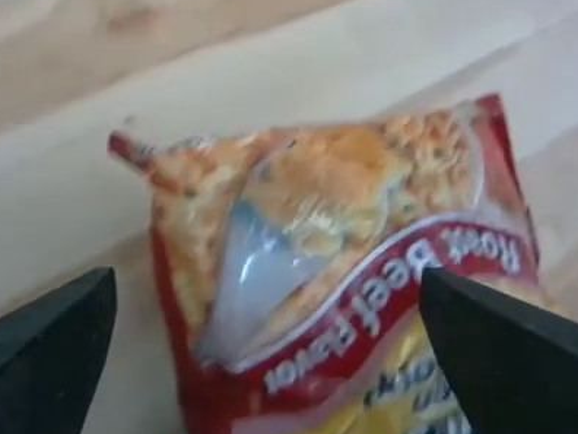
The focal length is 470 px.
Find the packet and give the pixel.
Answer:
(340,259)

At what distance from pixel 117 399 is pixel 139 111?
0.285ft

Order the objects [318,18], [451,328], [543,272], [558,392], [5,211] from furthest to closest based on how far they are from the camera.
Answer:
[543,272]
[318,18]
[5,211]
[451,328]
[558,392]

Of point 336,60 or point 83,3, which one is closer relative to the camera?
point 83,3

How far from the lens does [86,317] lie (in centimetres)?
8.6

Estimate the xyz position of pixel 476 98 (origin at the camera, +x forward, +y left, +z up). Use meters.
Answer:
(0.207, -0.077, 0.050)

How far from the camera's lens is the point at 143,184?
14.2 cm

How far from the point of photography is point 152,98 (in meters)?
0.145

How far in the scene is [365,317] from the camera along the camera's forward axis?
0.105 m

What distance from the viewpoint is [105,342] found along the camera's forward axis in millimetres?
97

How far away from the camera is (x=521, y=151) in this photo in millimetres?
216

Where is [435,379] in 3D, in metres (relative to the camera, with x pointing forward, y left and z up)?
(0.112, -0.032, -0.036)

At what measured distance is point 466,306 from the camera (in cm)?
9.5

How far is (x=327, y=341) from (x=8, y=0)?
0.428 feet

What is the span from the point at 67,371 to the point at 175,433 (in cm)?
7.3

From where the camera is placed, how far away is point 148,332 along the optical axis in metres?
0.139

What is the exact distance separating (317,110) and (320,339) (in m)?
0.096

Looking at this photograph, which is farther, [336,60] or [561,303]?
[561,303]
